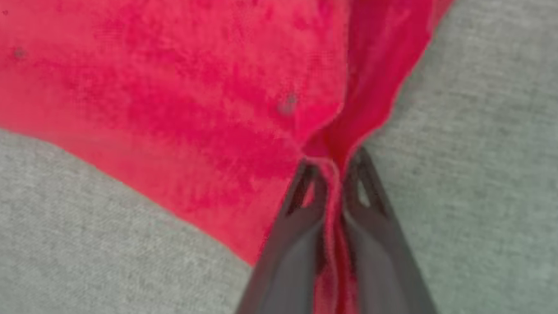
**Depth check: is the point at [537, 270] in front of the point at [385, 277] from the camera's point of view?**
nope

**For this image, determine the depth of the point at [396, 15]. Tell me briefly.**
It's 9.2 cm away.

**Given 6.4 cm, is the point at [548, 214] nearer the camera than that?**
nope

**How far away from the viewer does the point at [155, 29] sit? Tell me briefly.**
It's 10.9 cm away.

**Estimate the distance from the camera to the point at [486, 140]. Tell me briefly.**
I'd say 9.3 cm.

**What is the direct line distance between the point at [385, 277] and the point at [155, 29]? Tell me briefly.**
~8.5 cm

